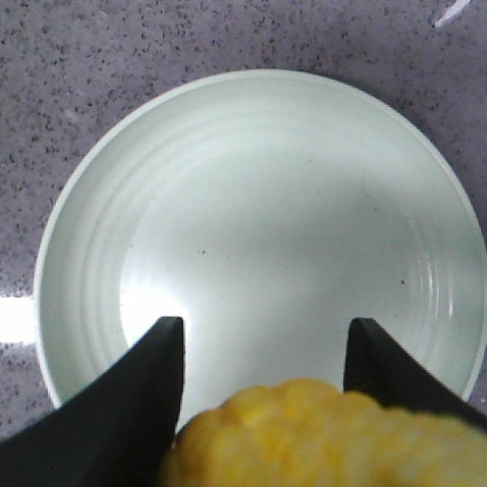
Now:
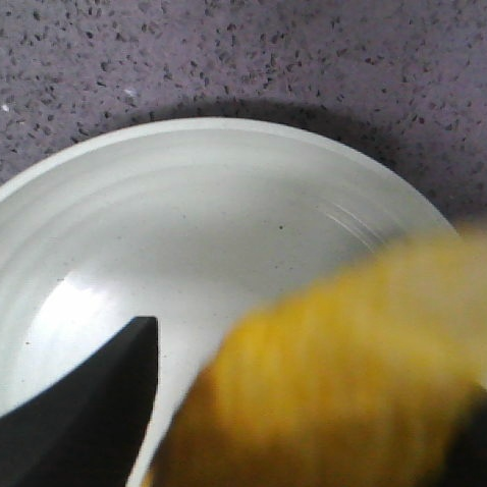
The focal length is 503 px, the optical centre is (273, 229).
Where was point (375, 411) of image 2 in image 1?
moved
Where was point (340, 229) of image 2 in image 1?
[351, 178]
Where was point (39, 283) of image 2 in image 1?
[136, 218]
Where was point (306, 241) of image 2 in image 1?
[326, 189]
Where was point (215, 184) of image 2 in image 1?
[260, 146]
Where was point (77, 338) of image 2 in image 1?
[160, 262]
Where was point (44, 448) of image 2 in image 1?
on the gripper
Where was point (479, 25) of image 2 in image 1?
[447, 36]
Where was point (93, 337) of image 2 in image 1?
[171, 262]
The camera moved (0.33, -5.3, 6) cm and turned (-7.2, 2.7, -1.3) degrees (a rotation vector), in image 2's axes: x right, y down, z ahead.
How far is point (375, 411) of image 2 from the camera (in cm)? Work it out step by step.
In image 1: it moved, so can't triangulate
Depth ≈ 9.6 cm
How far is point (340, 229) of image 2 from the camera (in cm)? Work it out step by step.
In image 1: (351, 178)
Lens distortion: small
Corrected for the turn = (351, 178) rotated by (7.2, -2.7, 1.3) degrees = (330, 115)
Shift in y = 115 - 229 = -114 px
Pixels from centre = 115 - 229 = -114 px
Depth = (focal length * move down - pixels from centre * move ahead) / shift = (503 * (-5.3) - (-114) * 6) / (-114) = (-2665.9 - (-684)) / (-114) = -1981.9 / (-114) = 17.4 cm
